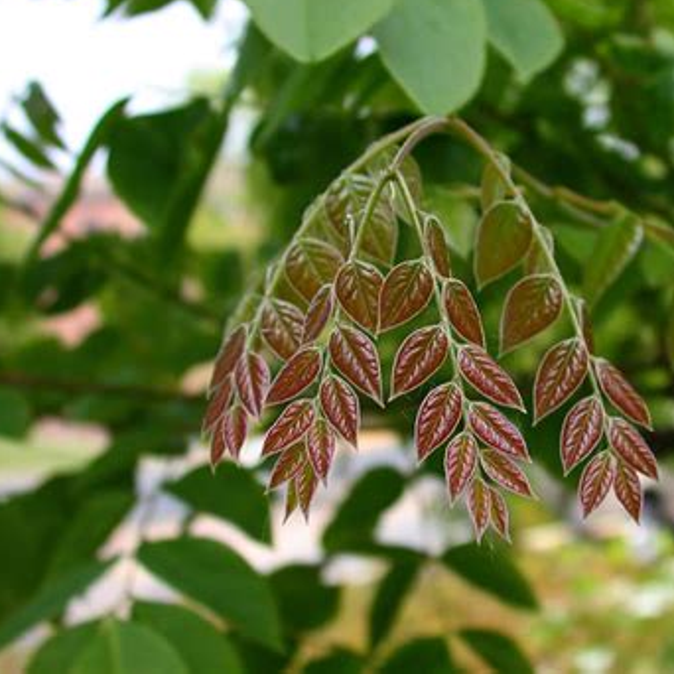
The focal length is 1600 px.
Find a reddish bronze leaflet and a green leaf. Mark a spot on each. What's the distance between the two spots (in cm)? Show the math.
Reddish bronze leaflet: at (558, 377), depth: about 40.3 cm
Green leaf: at (75, 178), depth: about 52.7 cm
Difference across the image: about 16.4 cm
Depth difference = 52.7 - 40.3 = 12.4 cm
Straight-line distance = sqrt(difference across the image^2 + depth difference^2) = sqrt(16.4^2 + 12.4^2) = 20.6 cm
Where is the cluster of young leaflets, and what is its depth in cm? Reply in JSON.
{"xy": [458, 359], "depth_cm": 39.1}
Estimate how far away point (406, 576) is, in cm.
75.4
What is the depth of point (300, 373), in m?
0.39
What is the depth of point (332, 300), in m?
0.40
